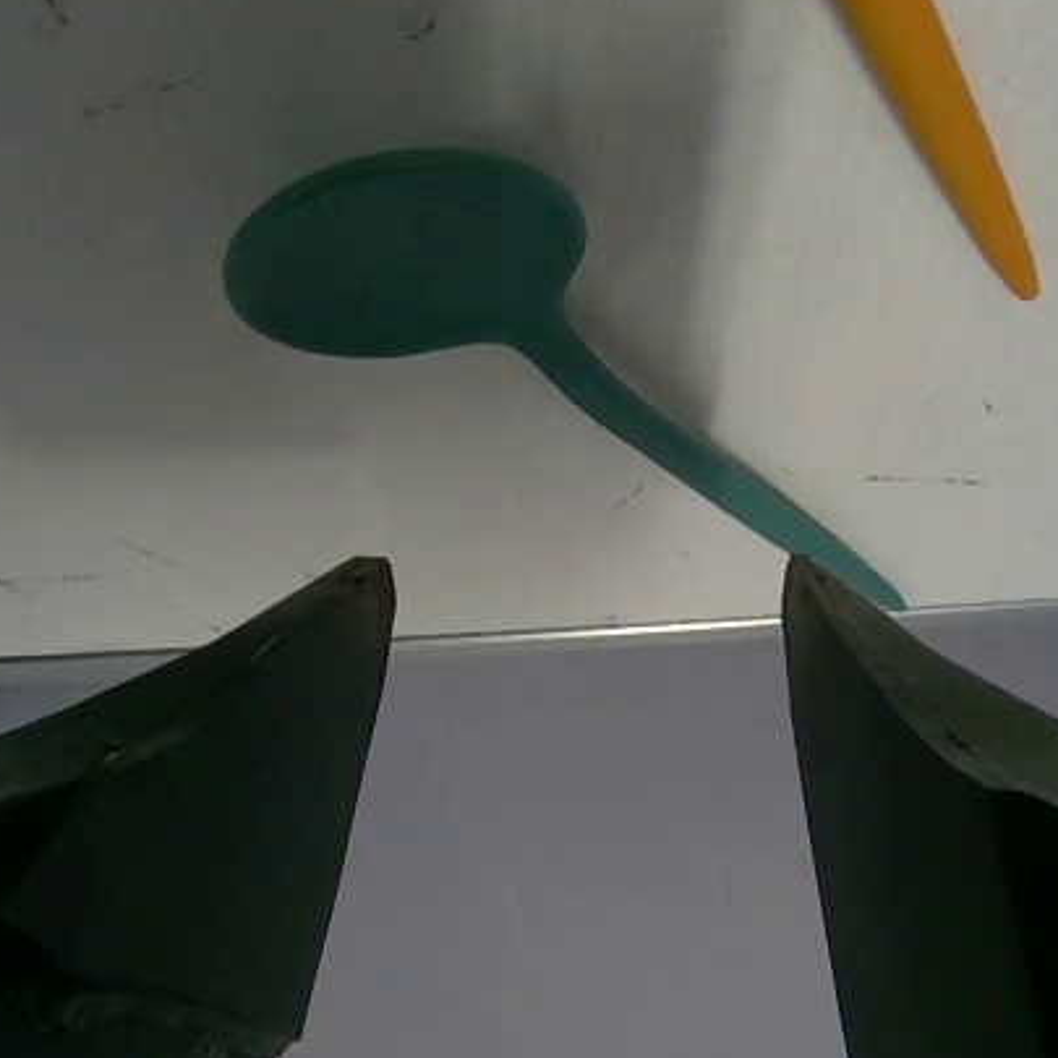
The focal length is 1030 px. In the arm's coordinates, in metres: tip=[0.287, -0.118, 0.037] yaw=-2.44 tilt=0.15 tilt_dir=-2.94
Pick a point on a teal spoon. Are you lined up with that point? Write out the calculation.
Teal spoon: at (471, 291)
Going straight down, the gripper lands at: (565, 417)
Gap right in the image ≈ -0.011 m
Gap up in the image ≈ 0.034 m
Image right, in the arm's axes = (cos(yaw), sin(yaw)) = (cos(-2.44), sin(-2.44)) = (-0.764, -0.645)
Image up, in the arm's axes = (-sin(yaw), cos(yaw)) = (0.645, -0.764)
Move = gap right × image right + gap up × image up = -0.011 × (-0.764, -0.645) + 0.034 × (0.645, -0.764) = (0.030, -0.019) m
Goal = tip + move = (0.287, -0.118) + (0.030, -0.019) = (0.317, -0.137) m
Distance to move = √(0.030² + (-0.019)²) = 0.036 m
Lined up (within 0.02 m)? 0.036 ≥ 0.02, so no
